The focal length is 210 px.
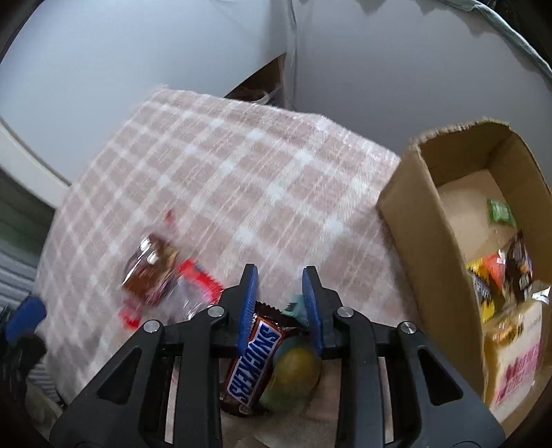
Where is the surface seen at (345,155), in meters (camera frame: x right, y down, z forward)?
(0.051, -0.047, 0.149)

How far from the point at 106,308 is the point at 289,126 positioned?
0.22m

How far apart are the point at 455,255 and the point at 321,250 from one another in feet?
0.26

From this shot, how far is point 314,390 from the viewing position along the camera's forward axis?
89 millimetres

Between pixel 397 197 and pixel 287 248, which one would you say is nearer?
pixel 397 197

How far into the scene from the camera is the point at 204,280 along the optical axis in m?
0.12

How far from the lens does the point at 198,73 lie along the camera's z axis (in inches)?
12.22

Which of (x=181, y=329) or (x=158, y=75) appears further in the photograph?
(x=158, y=75)

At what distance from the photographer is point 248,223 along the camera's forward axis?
0.14 metres

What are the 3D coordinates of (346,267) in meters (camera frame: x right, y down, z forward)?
(0.041, 0.029, 0.119)

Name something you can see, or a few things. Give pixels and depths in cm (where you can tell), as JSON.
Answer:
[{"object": "open cardboard box", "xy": [424, 241], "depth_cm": 8.5}, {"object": "yellow-green packet", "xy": [295, 376], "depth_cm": 7.9}, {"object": "small green packet", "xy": [500, 212]}]

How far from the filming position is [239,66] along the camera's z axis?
1.269 feet

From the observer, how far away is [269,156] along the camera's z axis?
0.15m

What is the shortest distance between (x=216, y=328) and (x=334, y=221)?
3.67 inches

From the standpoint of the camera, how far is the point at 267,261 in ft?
0.41

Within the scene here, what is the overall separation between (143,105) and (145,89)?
0.05m

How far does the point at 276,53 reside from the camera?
45.5 centimetres

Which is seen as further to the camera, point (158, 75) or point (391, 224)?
point (158, 75)
